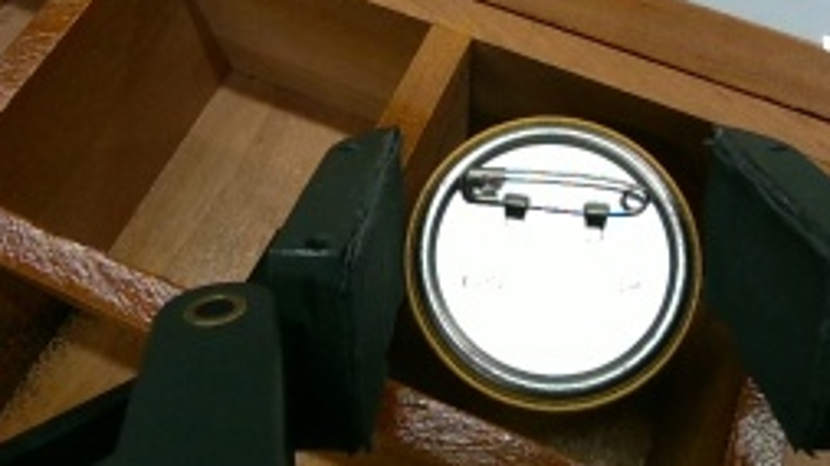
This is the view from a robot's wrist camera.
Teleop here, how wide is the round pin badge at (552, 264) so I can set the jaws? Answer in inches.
1.5 in
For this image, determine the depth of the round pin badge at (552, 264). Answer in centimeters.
9.1 cm
